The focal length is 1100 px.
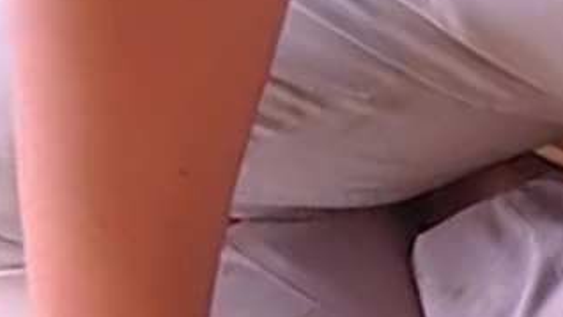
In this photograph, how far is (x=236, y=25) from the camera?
1.209ft

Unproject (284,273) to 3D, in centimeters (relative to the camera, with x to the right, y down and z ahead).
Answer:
(0.2, 5.1, 48.9)

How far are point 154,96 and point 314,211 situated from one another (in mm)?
162

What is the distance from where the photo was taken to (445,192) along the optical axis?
1.676ft

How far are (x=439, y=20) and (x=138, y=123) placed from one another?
0.479ft

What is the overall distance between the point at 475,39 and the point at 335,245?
118mm

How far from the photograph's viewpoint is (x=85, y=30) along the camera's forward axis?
0.338 meters

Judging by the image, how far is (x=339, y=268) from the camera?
0.494 m

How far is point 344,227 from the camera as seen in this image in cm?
50.2

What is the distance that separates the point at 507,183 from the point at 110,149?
229mm

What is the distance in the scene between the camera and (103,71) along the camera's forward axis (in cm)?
34.4

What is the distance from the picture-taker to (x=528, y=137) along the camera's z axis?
49.2 centimetres

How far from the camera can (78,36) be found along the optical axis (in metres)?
0.337

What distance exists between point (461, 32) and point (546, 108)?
0.054 metres

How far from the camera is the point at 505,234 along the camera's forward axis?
481mm

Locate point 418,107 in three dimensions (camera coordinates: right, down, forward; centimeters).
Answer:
(5.9, -2.2, 46.8)

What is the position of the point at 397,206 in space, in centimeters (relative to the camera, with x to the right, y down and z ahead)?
(5.4, 2.2, 50.9)
